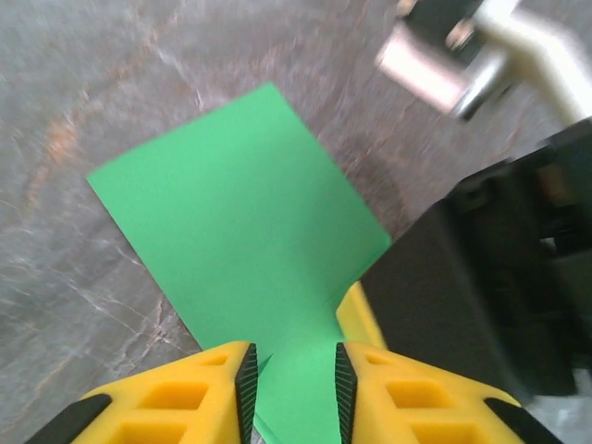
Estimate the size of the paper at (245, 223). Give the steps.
True size ≈ 10.5 cm
Endpoints: (177, 129), (316, 322)
Size in pixels = √((316 - 177)² + (322 - 129)²) = 238 px
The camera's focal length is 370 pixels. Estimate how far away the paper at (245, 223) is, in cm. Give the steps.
Depth = focal length × true size / size in pixels = 370 × 10.5 / 238 = 16.3 cm
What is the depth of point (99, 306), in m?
0.140
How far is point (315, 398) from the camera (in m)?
0.147
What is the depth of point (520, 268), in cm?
9.8
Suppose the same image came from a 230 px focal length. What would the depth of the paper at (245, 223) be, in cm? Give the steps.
Depth = focal length × true size / size in pixels = 230 × 10.5 / 238 = 10.1 cm
